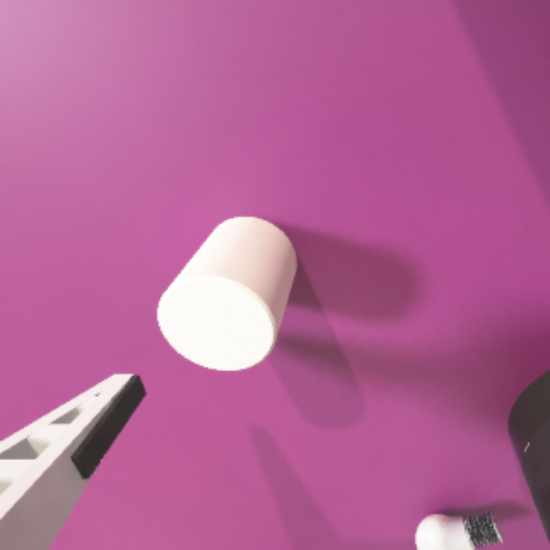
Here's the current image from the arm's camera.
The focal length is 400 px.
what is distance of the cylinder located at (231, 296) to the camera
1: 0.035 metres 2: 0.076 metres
2
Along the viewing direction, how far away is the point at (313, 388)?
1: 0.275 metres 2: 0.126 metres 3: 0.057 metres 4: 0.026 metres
2
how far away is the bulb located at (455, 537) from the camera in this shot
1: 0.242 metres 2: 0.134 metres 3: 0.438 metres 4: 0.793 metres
2
